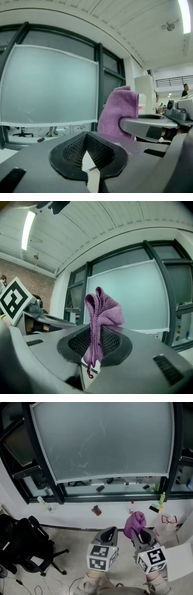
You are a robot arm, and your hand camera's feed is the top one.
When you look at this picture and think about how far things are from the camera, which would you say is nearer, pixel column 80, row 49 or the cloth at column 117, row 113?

cloth at column 117, row 113

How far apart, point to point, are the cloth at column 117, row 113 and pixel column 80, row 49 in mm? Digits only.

1519

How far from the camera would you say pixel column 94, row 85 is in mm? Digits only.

1293

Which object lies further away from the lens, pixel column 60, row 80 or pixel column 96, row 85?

pixel column 96, row 85

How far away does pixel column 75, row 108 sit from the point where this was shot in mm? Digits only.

1014

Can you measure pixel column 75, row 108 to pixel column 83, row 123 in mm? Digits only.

316

